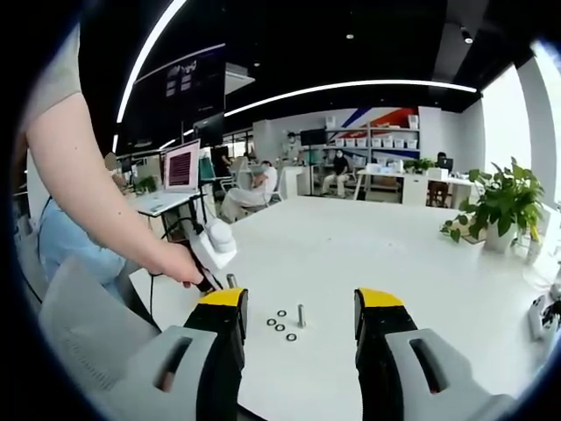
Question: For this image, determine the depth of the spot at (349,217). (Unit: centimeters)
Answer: 87.2 cm.

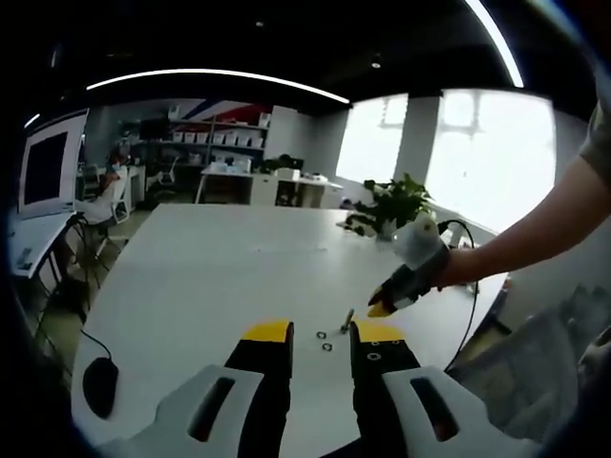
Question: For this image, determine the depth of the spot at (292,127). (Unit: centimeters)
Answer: 508.1 cm.

